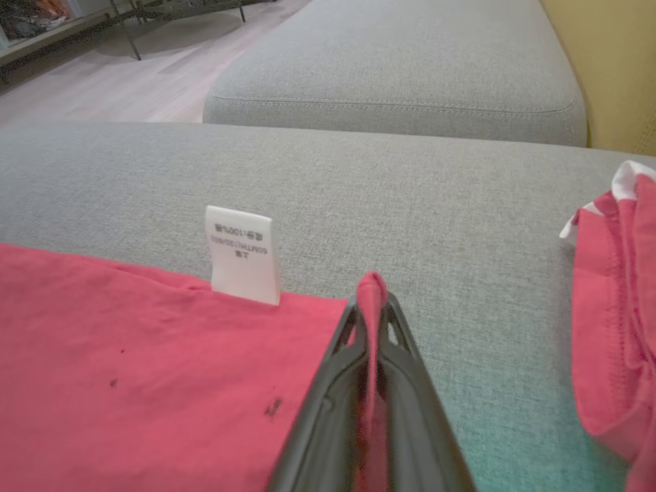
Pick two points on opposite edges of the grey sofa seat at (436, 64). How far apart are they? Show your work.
True size ≈ 51.3 cm
Opposite edges: (245, 53), (572, 73)
Size in pixels = √((572 − 245)² + (73 − 53)²) = 328 px
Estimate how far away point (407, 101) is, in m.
0.445
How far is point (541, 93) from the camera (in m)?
0.440
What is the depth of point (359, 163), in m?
0.268
